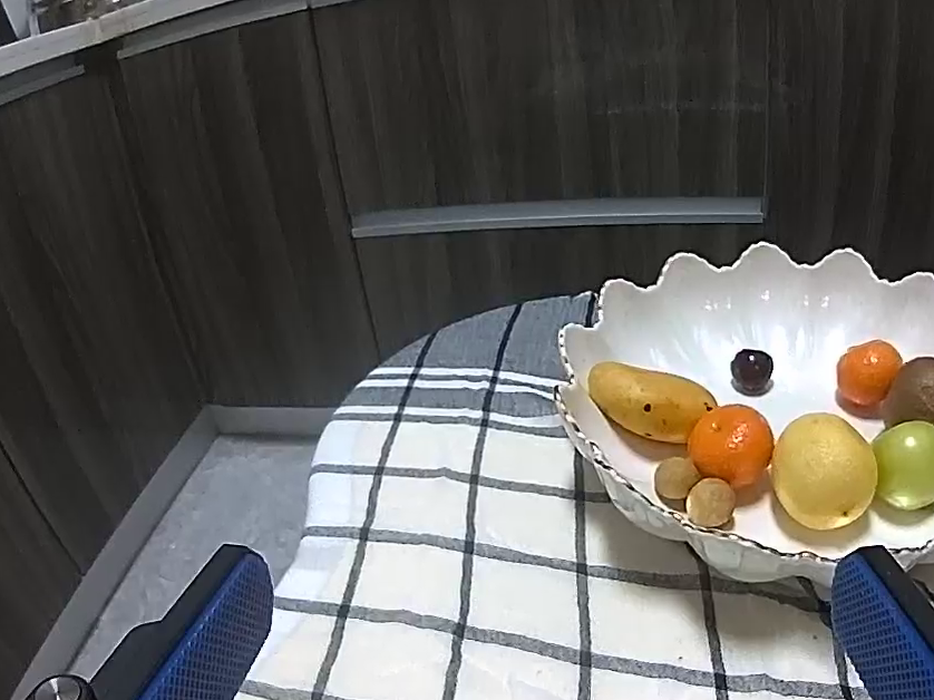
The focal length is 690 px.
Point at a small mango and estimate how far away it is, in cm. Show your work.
Position in the image: (650, 400)
Edge pixels: (640, 439), (656, 370)
Size in pixels = sqrt((656 - 640)**2 + (439 - 370)**2) = 71 px
Physical size ~ 4.0 cm
Distance from the camera = focal length * physical size / size in pixels = 690 * 4.0 / 71 = 38.9 cm
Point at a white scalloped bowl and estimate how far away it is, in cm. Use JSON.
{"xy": [795, 302], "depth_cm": 46.2}
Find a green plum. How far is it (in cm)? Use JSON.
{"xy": [914, 466], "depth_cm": 30.9}
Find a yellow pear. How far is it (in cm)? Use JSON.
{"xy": [825, 469], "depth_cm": 30.5}
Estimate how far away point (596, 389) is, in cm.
38.7
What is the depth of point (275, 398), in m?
1.155
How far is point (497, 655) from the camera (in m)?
0.290
